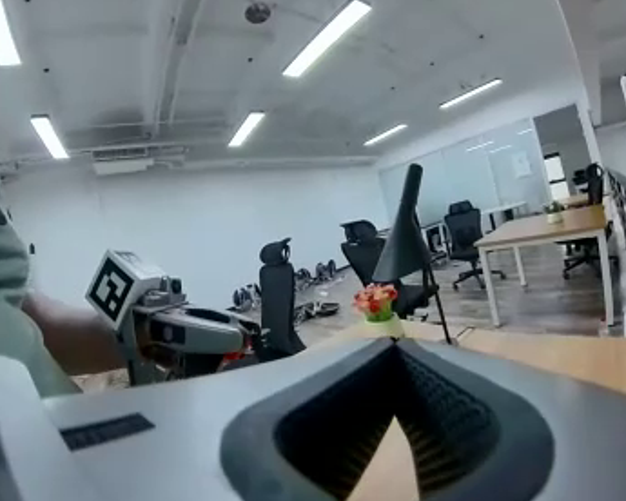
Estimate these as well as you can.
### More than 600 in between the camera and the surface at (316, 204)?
No

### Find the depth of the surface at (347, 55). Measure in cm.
Close to 361.6 cm.

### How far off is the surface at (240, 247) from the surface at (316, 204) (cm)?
Approximately 199.4 cm.

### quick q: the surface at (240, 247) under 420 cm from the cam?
No

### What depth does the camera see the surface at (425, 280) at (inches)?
80.6 in, roughly.

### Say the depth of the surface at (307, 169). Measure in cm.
It's 644.1 cm away.

